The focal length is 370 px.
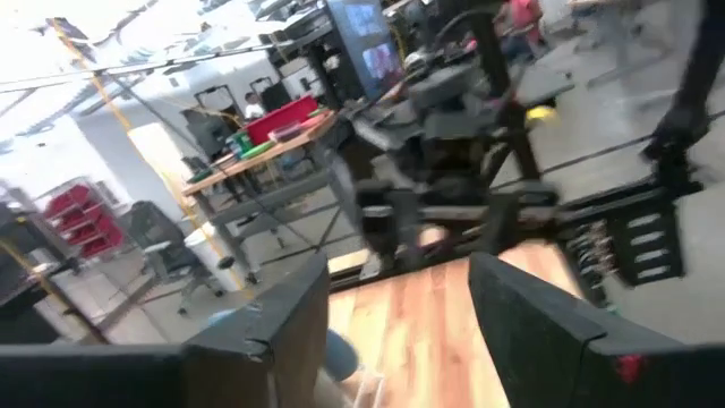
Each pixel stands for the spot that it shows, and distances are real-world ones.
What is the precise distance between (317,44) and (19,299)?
245.7 centimetres

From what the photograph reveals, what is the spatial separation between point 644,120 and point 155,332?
173.95 inches

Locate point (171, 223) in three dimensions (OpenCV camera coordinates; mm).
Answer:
(-1873, 148, 3520)

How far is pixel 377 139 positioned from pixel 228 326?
491 mm

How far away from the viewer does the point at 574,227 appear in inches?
30.30

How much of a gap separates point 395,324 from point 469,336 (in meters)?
0.165

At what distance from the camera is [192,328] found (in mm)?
3078

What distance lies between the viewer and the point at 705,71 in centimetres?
57.2

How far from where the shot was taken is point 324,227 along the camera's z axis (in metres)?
3.752

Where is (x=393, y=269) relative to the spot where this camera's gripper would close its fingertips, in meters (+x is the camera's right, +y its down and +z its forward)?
(0.060, 0.135, 0.826)

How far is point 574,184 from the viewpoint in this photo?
2431 mm

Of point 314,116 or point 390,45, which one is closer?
point 390,45

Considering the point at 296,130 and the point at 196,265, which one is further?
the point at 196,265

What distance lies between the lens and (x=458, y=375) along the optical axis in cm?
58.4

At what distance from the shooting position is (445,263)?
2.863 feet

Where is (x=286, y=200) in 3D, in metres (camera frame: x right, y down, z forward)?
(-0.647, -0.068, 2.974)

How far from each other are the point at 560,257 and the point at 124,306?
4519mm

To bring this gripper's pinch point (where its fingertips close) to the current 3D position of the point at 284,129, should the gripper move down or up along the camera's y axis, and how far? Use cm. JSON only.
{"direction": "up", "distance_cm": 59.0}

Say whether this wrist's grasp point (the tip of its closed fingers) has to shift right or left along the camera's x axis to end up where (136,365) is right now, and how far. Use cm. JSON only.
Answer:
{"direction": "left", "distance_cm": 3.2}

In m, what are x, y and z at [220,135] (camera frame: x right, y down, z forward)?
(-1.862, -0.932, 4.679)

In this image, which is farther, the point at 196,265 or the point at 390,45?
the point at 196,265

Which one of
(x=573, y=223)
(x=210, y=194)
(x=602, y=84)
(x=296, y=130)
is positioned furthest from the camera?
(x=602, y=84)

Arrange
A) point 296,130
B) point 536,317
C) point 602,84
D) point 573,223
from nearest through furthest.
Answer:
point 536,317, point 573,223, point 296,130, point 602,84

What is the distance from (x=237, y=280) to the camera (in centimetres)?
335.1

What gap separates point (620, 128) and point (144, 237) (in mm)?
4178

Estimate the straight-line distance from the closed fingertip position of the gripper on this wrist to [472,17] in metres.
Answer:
0.652

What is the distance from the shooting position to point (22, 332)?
228.4 centimetres
